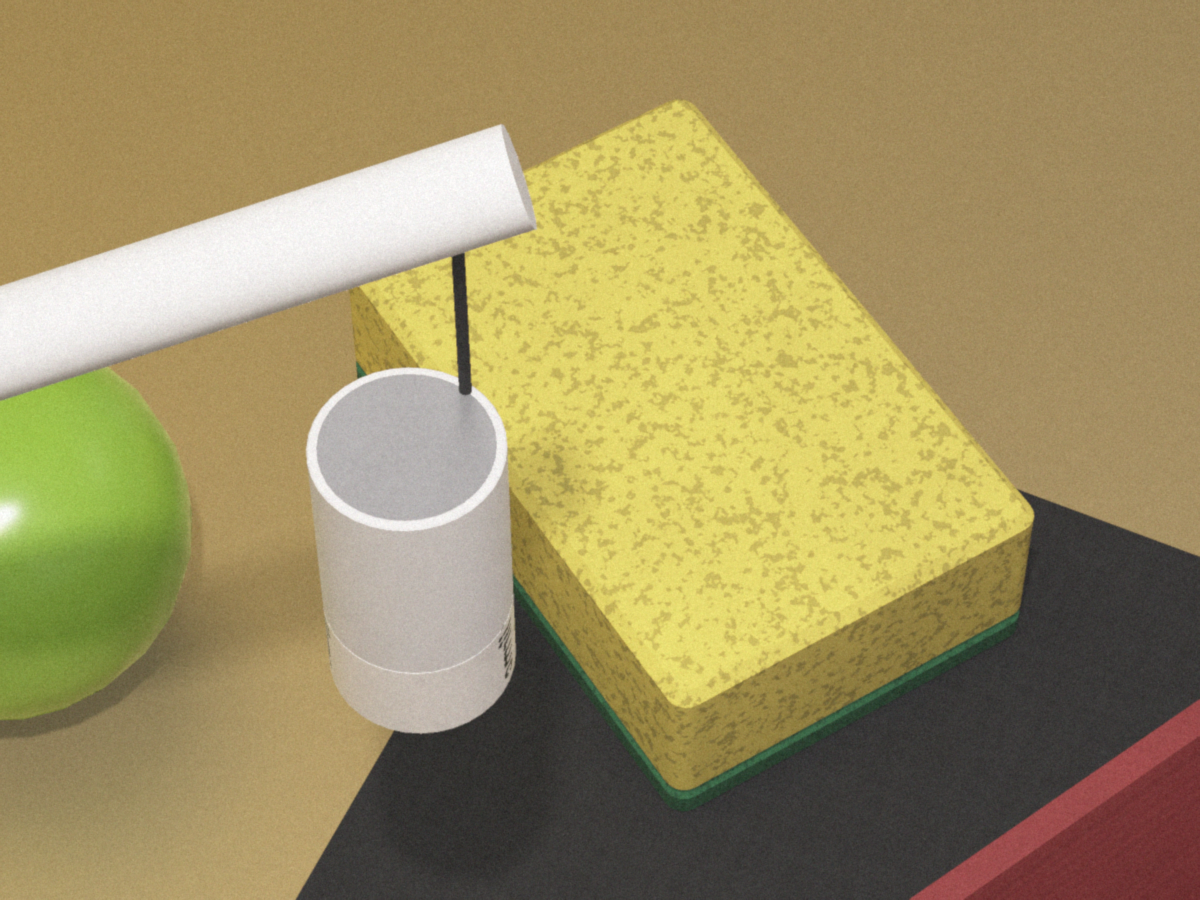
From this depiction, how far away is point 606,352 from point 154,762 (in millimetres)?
105

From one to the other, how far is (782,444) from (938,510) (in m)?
0.029

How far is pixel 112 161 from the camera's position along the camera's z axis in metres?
0.745

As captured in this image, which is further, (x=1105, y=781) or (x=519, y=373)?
(x=519, y=373)

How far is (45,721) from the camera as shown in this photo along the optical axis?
0.672 meters

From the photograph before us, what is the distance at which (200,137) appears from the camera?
74.9 centimetres

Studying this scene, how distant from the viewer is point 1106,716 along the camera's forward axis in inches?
26.44

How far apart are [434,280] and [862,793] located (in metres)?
0.116

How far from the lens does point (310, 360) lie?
0.717 metres

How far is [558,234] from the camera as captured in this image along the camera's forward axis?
68.8cm

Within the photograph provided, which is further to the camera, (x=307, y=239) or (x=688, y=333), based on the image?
(x=688, y=333)

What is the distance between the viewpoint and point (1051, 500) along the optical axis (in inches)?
27.50

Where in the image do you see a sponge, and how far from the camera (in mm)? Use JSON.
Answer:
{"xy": [711, 459], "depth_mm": 659}

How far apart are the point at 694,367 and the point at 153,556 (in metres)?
0.099

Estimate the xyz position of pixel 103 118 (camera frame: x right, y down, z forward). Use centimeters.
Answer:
(-9.6, -6.4, 75.2)

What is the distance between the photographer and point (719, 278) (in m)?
0.682

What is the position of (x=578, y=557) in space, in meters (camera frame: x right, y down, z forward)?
(-0.004, 0.018, 0.648)

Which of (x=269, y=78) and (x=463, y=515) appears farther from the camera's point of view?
(x=269, y=78)
